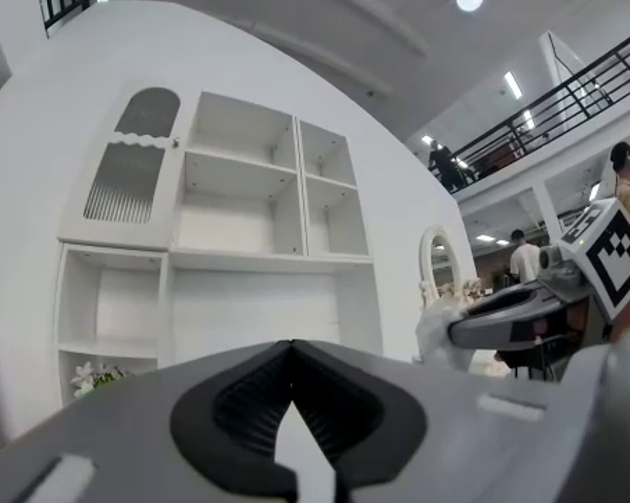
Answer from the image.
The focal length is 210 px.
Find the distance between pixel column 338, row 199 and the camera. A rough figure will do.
approx. 37 inches

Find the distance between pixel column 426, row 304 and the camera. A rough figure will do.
approx. 53 inches

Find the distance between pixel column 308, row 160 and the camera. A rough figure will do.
approx. 43 inches

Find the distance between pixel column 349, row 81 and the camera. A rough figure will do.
approx. 164 inches

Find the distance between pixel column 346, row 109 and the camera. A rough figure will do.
approx. 61 inches

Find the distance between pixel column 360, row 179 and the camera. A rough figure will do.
approx. 52 inches

